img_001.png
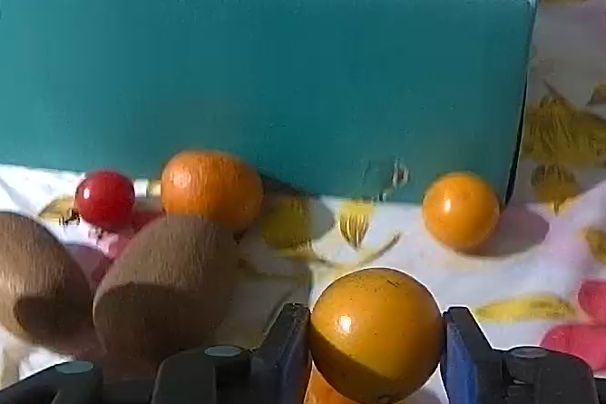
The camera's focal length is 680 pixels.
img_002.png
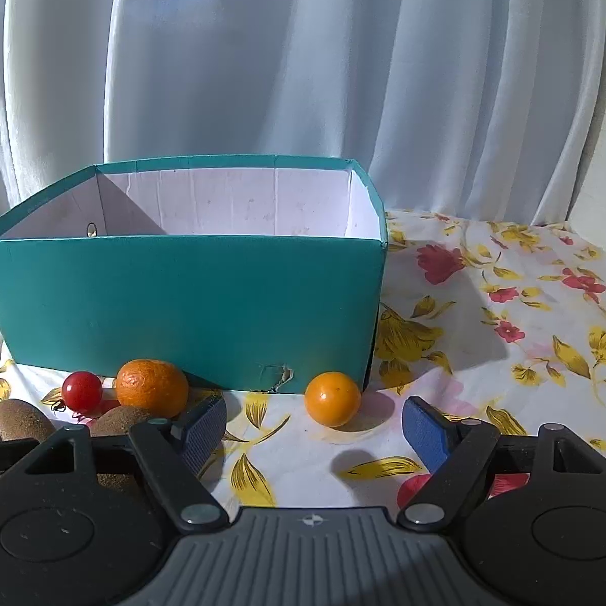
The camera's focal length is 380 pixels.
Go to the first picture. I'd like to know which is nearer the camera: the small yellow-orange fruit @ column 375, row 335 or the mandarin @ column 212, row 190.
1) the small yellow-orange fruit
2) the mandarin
1)
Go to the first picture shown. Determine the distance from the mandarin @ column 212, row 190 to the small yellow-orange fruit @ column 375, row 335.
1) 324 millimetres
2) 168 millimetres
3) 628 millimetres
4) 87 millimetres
2)
